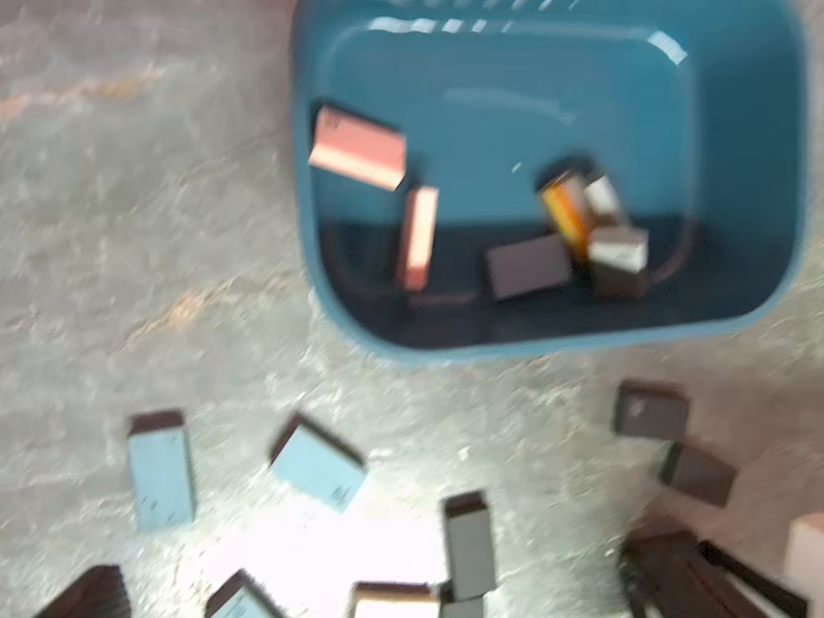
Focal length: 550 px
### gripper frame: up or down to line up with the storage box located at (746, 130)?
up

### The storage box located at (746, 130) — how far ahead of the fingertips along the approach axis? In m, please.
0.231 meters

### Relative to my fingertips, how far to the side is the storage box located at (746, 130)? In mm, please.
187 millimeters to the right

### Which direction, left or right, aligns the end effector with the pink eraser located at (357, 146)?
left

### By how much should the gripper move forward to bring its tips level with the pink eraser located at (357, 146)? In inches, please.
7.8 inches

